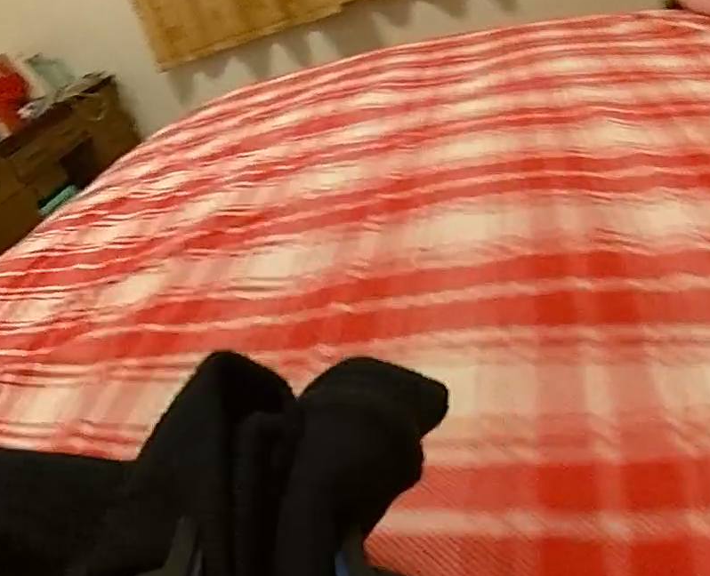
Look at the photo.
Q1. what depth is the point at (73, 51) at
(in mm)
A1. 2340

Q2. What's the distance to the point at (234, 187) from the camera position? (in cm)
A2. 66.4

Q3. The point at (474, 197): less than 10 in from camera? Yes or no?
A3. no

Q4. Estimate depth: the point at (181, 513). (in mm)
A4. 100

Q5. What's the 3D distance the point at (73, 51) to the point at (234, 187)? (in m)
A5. 2.363

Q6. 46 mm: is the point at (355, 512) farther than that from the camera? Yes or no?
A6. yes

